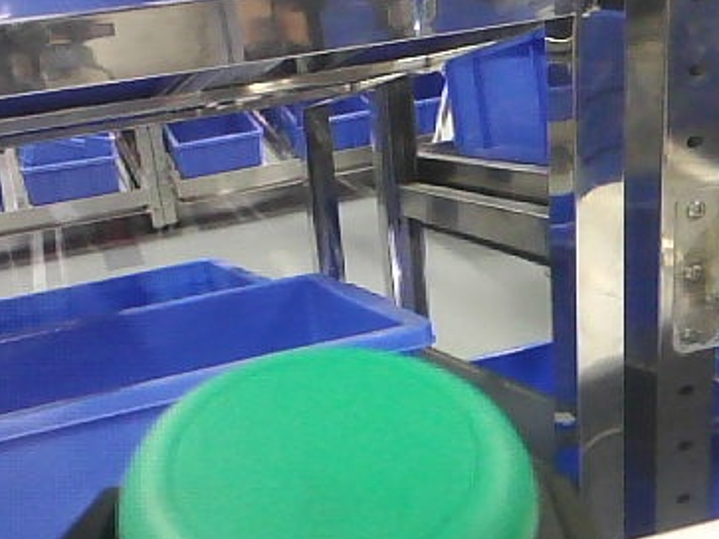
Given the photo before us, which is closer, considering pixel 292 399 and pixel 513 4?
pixel 292 399

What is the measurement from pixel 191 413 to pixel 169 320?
0.851 m

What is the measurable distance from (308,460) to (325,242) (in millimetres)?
1322

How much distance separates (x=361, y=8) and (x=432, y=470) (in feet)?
1.696

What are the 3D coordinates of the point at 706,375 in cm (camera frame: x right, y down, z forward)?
(26.5, 8.2, 76.0)

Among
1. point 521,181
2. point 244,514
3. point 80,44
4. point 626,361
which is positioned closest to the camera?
point 244,514

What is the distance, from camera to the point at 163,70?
0.544 meters

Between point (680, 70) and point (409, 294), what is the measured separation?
2.290 ft

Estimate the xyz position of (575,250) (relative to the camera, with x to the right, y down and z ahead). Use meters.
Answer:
(0.145, -0.012, 0.664)

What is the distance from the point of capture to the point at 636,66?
661mm

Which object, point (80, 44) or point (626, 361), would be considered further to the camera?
point (626, 361)

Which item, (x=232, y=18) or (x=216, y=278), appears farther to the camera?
(x=216, y=278)

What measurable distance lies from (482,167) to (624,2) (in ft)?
1.717

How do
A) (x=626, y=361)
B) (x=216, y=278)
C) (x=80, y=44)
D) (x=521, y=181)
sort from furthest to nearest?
(x=216, y=278) → (x=521, y=181) → (x=626, y=361) → (x=80, y=44)

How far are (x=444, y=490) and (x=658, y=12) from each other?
0.631 metres

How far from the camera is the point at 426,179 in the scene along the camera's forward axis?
1.295 metres

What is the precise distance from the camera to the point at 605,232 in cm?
66.3

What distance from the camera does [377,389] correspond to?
0.091 m

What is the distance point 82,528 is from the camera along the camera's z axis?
0.099 metres

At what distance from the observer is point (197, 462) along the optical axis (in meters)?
0.083

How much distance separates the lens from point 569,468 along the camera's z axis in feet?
2.371

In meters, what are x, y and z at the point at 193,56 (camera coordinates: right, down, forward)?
(-0.093, -0.118, 0.548)

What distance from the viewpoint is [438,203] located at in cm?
118.3
